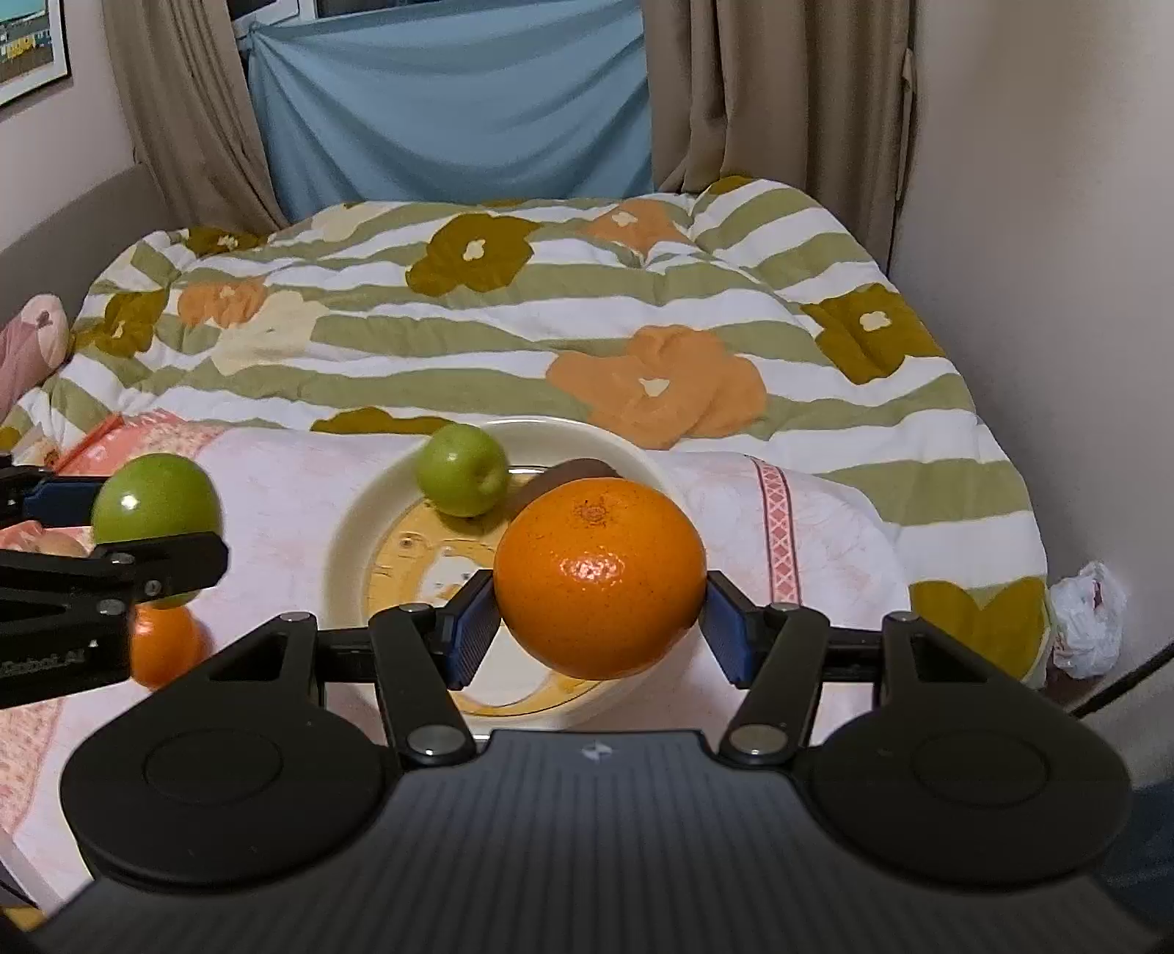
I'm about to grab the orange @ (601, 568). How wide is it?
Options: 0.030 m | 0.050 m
0.050 m
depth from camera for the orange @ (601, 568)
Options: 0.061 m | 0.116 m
0.116 m
